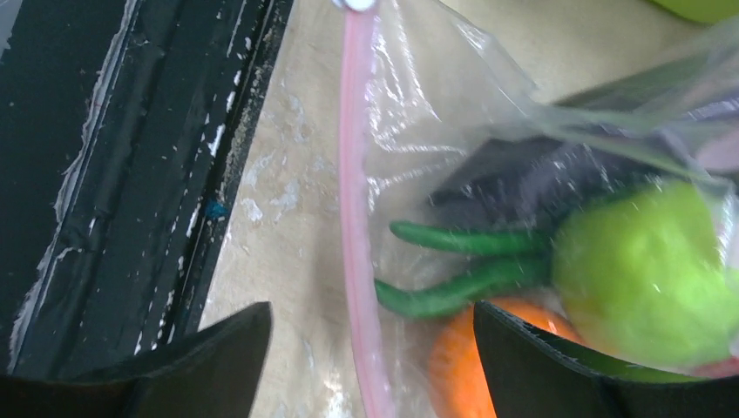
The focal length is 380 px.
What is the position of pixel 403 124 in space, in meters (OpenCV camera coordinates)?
(0.016, -0.052, 0.223)

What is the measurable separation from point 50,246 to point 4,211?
1.06 inches

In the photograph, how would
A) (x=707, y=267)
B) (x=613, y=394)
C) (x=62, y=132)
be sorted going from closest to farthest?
1. (x=613, y=394)
2. (x=707, y=267)
3. (x=62, y=132)

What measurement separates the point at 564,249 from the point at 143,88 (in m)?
0.226

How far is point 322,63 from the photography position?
219 mm

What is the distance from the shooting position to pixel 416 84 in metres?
0.225

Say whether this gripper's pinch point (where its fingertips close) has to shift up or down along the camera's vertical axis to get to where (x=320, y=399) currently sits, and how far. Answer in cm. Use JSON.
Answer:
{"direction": "down", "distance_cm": 6.8}

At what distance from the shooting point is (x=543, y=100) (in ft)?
0.775

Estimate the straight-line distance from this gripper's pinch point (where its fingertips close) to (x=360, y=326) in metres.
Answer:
0.076

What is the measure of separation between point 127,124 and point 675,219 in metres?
0.253

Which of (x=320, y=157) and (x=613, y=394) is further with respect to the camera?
(x=320, y=157)

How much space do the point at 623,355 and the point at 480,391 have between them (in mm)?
62

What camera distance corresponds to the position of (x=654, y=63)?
24.8 centimetres

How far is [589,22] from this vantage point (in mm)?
243

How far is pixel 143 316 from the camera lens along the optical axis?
197mm

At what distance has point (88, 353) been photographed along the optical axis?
7.54 inches

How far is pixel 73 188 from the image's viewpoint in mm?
191

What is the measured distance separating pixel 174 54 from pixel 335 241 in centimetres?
13.5

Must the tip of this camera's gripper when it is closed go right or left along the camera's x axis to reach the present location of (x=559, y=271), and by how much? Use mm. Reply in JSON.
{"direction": "right", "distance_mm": 83}

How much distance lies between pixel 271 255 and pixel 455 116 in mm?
135

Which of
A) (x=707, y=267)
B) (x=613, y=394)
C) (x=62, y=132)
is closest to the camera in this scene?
(x=613, y=394)

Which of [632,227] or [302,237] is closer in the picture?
[632,227]

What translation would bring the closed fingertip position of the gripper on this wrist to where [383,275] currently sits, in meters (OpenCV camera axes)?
(0.006, 0.000, 0.073)

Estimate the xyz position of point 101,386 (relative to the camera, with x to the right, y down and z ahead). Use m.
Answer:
(-0.042, 0.026, 0.057)

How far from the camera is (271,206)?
21.2 centimetres

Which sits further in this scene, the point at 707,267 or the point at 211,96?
the point at 211,96

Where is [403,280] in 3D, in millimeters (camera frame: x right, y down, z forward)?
(16, 39, 221)
